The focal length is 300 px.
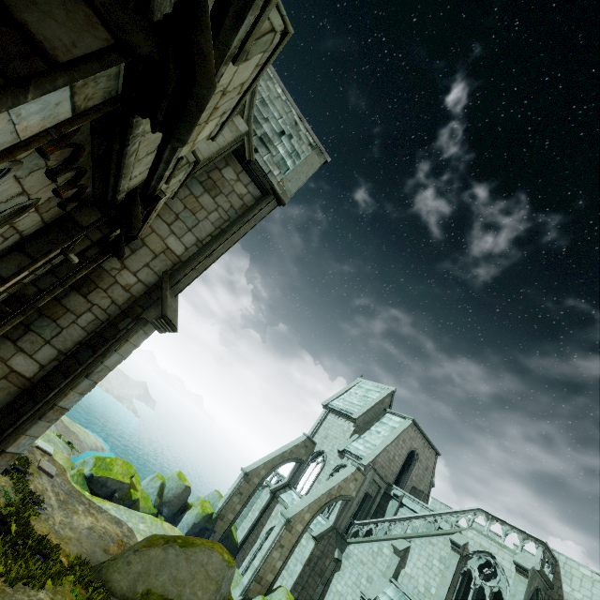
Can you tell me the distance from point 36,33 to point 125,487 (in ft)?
84.2

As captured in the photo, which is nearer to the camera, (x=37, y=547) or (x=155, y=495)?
(x=37, y=547)

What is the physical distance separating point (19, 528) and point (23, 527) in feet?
0.61

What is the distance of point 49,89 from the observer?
4.62ft

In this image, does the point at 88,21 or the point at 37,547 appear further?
the point at 37,547

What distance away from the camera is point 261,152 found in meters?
10.8

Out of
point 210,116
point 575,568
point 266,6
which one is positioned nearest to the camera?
point 266,6

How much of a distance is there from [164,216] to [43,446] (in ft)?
59.8

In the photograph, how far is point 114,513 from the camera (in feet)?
59.5

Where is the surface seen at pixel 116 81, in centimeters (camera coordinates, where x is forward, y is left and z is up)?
(178, 109, 130)

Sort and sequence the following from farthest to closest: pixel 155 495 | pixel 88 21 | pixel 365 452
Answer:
pixel 365 452, pixel 155 495, pixel 88 21

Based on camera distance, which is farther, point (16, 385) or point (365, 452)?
point (365, 452)

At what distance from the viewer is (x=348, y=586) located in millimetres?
20609

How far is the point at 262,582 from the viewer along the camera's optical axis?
1962 centimetres

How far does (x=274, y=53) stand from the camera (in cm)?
345

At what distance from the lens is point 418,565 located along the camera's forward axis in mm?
19203

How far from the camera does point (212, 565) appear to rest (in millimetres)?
13953

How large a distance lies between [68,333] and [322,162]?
39.6 feet

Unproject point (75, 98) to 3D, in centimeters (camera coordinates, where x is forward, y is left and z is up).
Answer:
(166, 124, 111)

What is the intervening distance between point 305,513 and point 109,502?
12933 millimetres

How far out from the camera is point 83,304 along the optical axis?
7.68m

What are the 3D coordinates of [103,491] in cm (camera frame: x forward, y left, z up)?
(1928, 1262, -1232)

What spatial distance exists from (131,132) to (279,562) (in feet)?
85.8
